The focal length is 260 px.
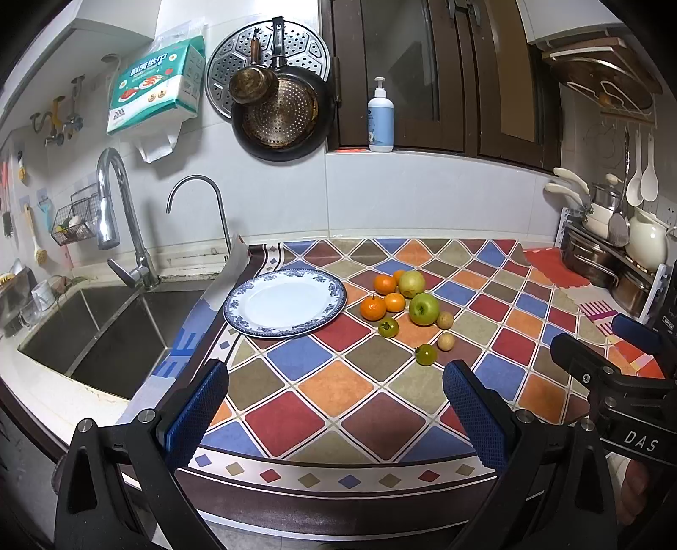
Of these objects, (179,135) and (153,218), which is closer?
(179,135)

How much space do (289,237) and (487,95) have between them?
0.68m

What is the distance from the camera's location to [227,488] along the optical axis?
0.18 meters

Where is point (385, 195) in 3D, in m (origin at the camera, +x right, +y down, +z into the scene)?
(0.119, -0.217, 0.576)

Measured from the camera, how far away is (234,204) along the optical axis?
0.58 m

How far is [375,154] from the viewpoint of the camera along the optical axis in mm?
527

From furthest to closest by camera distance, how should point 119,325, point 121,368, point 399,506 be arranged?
point 119,325, point 121,368, point 399,506

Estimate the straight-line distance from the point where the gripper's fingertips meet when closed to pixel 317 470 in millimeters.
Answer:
158

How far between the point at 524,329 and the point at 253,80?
0.66 metres

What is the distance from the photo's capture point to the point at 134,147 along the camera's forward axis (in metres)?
0.47

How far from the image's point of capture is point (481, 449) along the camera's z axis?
6.5 cm

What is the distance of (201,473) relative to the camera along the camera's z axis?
7.42 inches

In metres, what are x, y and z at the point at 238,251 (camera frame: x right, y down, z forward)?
(-0.221, -0.083, 0.560)

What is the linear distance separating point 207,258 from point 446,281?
1.935 ft

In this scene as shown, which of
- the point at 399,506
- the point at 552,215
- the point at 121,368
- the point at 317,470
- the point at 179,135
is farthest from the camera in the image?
the point at 552,215

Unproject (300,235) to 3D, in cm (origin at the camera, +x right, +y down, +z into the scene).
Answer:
(-8.6, -12.9, 62.6)

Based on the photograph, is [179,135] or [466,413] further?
[179,135]

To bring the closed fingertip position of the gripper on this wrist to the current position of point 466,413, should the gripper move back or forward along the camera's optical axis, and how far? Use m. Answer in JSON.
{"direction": "back", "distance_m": 0.050}

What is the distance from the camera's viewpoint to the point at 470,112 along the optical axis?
0.51m

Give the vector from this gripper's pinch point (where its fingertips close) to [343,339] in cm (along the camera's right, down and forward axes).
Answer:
(1.3, 4.1, 24.3)

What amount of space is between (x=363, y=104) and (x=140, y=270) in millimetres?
697

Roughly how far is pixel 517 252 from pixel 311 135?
23.69 inches

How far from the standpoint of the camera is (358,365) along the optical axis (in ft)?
1.08

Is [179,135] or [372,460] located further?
[179,135]

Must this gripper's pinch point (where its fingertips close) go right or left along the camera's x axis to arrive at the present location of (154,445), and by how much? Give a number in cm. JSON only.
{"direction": "left", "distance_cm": 5.0}

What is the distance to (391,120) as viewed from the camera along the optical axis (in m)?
0.49

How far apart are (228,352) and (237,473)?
0.19 meters
